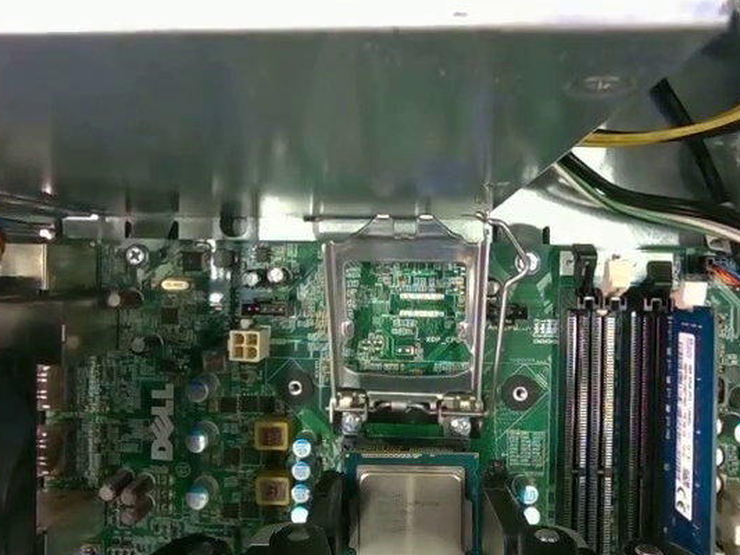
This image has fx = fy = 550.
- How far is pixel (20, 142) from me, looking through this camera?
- I'd estimate 86 millimetres.
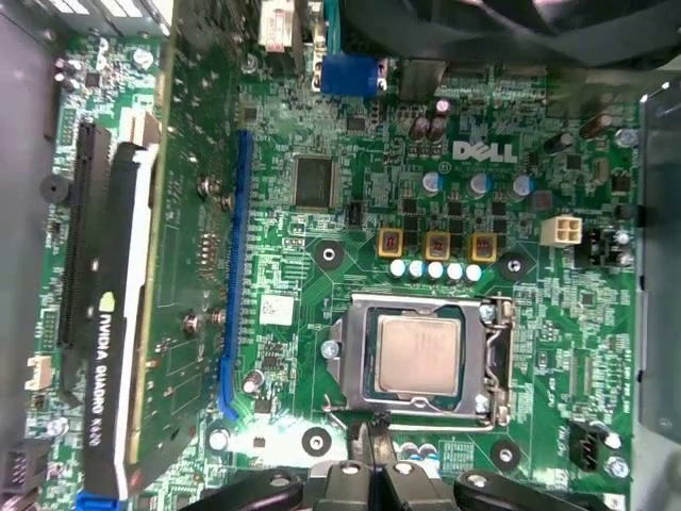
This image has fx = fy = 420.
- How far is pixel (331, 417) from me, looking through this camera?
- I'd estimate 168 millimetres.
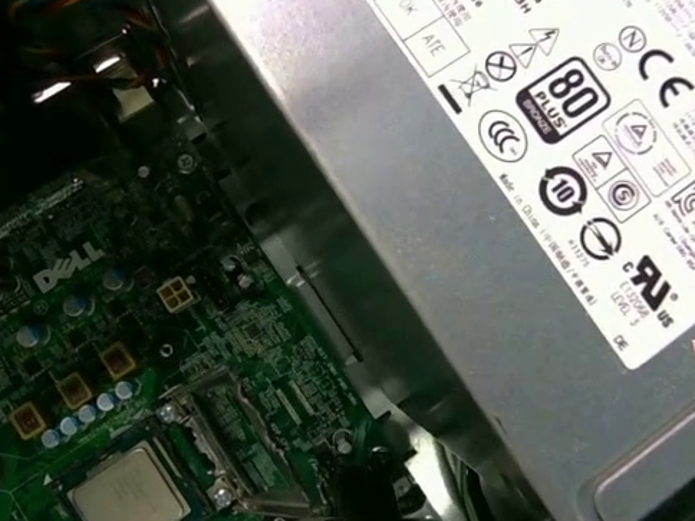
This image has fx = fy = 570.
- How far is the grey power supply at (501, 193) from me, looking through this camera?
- I'd estimate 78 millimetres.
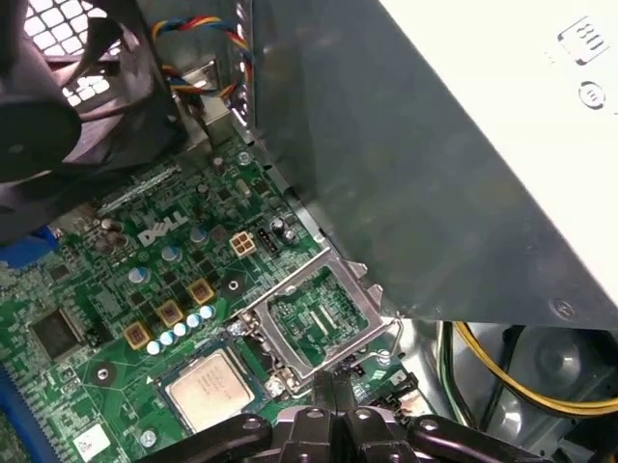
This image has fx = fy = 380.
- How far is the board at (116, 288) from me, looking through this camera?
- I'd estimate 193 millimetres.
